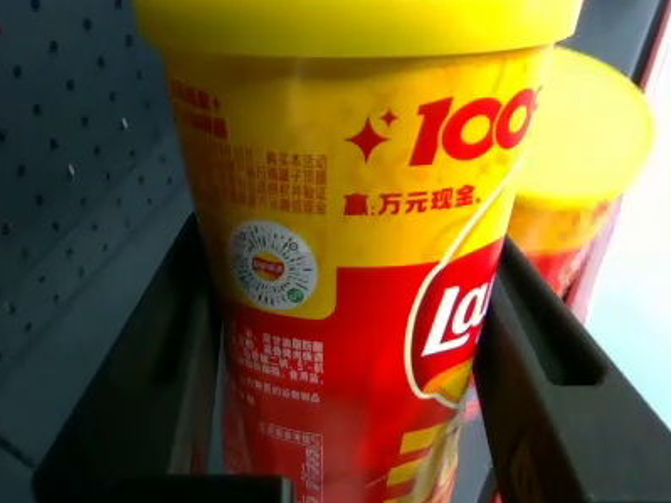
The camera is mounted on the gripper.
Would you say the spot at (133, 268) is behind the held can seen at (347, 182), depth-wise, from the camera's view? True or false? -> True.
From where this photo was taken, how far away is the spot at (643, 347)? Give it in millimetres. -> 1367 millimetres.
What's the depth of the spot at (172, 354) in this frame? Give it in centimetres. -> 8.9 centimetres.
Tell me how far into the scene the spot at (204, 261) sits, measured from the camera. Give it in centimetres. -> 10.3 centimetres.
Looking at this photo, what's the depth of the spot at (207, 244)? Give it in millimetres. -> 90 millimetres.
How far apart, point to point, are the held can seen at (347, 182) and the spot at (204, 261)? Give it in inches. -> 1.7 inches.
